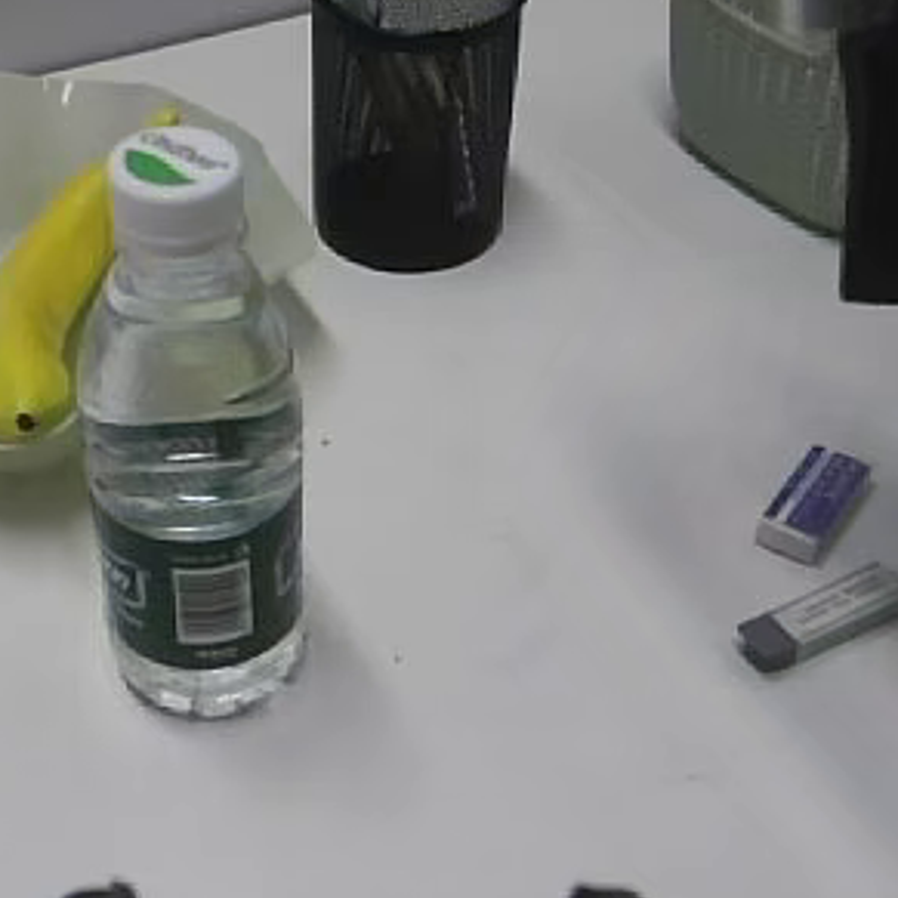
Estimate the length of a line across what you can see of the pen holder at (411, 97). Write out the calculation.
Real size ≈ 7.5 cm
Opposite edges: (313, 89), (513, 89)
Apparent size = 513 - 313 = 200 px
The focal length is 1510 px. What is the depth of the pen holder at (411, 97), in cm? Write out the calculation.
Distance = focal length * real size / apparent size = 1510 * 7.5 / 200 = 56.6 cm
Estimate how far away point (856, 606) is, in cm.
46.2
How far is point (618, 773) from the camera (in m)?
0.43
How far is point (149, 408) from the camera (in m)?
0.36
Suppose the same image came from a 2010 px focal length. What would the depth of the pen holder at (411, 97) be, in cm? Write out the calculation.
Distance = focal length * real size / apparent size = 2010 * 7.5 / 200 = 75.4 cm
